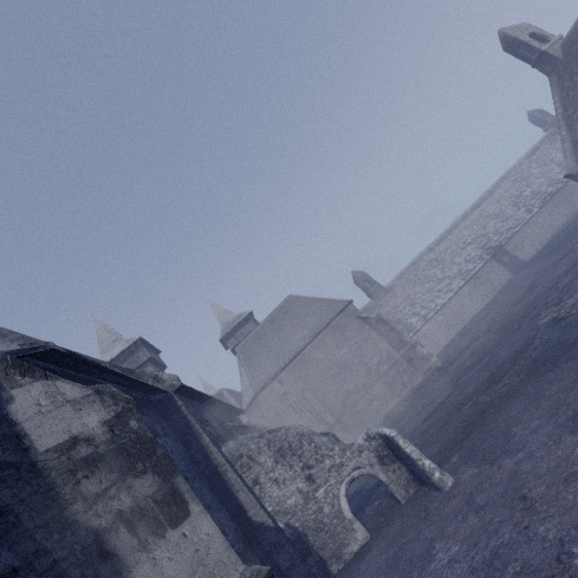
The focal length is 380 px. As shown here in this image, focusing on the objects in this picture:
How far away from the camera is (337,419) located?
27.1m

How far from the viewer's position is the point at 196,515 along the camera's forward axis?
4.31 m

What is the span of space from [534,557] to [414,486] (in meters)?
6.17

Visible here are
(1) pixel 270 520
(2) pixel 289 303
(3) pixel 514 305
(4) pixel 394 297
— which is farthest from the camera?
(4) pixel 394 297

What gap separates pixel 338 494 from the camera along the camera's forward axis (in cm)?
1126

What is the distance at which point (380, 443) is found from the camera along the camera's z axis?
38.0 ft

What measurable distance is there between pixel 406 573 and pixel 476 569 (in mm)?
2107

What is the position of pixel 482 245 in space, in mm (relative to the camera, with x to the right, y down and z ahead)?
(21372, -4867, 44469)

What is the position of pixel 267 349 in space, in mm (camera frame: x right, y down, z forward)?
(-1873, 4925, 30762)

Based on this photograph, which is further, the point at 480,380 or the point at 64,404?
the point at 480,380

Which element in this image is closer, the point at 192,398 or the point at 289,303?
the point at 192,398

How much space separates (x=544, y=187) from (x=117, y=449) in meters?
54.4

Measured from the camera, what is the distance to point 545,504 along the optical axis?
611cm

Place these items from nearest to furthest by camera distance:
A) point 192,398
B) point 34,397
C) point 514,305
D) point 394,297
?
1. point 34,397
2. point 192,398
3. point 514,305
4. point 394,297

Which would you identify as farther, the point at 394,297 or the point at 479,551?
the point at 394,297

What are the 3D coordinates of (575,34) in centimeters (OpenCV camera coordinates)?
(1748, -1568, 2509)

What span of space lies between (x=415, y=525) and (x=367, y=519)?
386 centimetres

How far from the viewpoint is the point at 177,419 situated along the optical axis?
11715mm

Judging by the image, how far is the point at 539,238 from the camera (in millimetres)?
43129

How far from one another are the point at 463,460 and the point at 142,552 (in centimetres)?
890

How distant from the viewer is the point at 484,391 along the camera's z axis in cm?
1397

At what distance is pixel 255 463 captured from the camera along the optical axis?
38.3 feet

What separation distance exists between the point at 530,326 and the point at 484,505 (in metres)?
11.2
